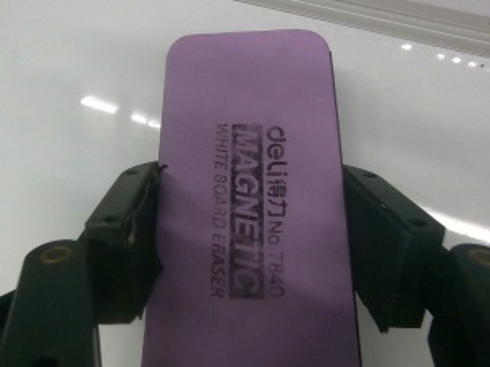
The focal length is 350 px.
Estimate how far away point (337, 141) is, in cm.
8.6
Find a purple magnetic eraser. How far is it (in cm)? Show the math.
Pixel: (251, 306)
Edges: (160, 198), (343, 198)
Apparent size = 343 - 160 = 183 px
Actual size ≈ 4.4 cm
Depth = focal length · actual size / apparent size = 350 · 4.4 / 183 = 8.4 cm
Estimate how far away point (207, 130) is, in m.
0.090
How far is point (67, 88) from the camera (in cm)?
14.1
